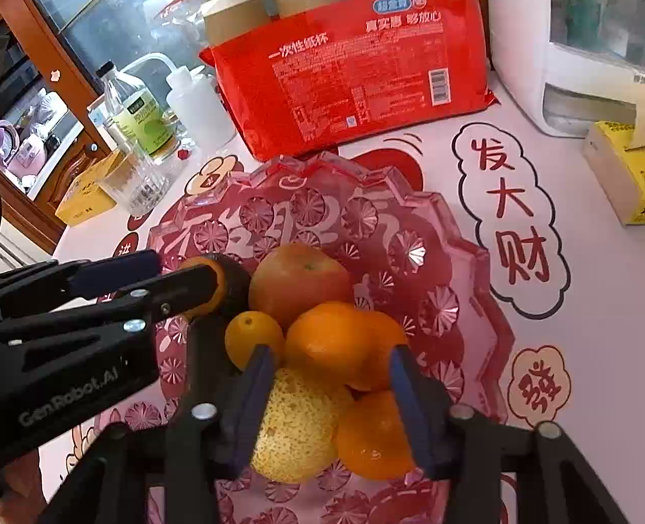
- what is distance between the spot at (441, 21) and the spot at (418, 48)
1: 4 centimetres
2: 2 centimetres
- 1
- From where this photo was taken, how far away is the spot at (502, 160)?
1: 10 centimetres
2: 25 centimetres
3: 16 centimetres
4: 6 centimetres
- 2
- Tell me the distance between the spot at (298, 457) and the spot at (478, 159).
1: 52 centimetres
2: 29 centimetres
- 2
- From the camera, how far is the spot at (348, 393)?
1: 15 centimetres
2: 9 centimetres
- 1
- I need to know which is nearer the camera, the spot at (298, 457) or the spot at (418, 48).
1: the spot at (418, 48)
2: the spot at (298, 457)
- 2
